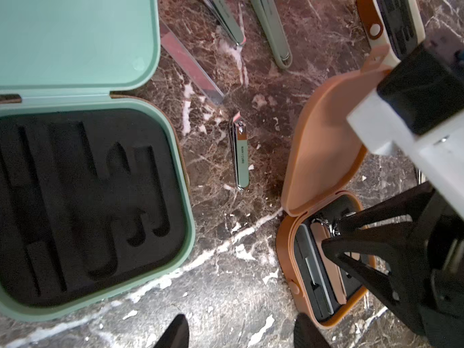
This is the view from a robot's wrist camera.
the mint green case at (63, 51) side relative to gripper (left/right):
left
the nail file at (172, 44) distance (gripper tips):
18.6 centimetres
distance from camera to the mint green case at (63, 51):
11.9 centimetres
